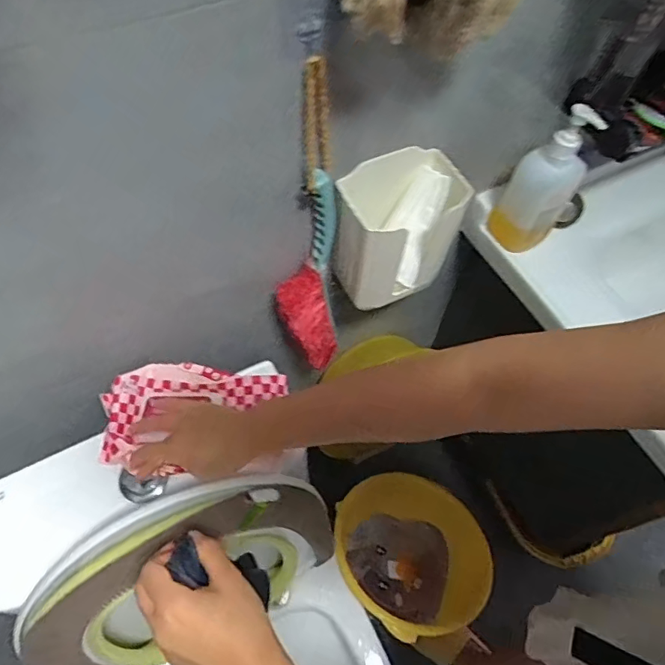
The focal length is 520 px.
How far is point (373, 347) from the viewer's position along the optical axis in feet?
2.987

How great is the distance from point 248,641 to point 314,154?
42.5cm

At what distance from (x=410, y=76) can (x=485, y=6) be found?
0.272 m

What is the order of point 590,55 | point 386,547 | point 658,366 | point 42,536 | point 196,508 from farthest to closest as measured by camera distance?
1. point 386,547
2. point 590,55
3. point 42,536
4. point 196,508
5. point 658,366

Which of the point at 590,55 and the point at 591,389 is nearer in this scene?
the point at 591,389

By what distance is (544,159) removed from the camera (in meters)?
0.642

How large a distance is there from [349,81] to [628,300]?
62.0 cm

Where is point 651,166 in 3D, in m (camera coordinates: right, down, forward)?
(0.528, -0.275, 0.856)

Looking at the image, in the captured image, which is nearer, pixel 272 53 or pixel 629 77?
pixel 272 53

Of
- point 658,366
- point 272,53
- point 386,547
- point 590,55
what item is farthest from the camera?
point 386,547

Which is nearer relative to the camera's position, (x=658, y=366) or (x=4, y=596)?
(x=658, y=366)

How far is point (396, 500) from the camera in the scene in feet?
3.583

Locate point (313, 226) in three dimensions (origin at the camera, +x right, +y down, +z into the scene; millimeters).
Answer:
(-22, -125, 608)

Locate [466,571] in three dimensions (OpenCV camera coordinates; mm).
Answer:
(260, 464, 1005)

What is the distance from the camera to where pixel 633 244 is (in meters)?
0.899

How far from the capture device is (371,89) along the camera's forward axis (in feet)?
2.315

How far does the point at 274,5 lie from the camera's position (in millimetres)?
386

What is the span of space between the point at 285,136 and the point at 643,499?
39.97 inches

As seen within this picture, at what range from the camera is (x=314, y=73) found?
17.30 inches

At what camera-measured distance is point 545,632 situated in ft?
2.507

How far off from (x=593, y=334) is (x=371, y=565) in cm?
79.6

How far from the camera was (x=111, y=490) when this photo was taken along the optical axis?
601mm

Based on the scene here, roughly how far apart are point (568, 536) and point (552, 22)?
994mm
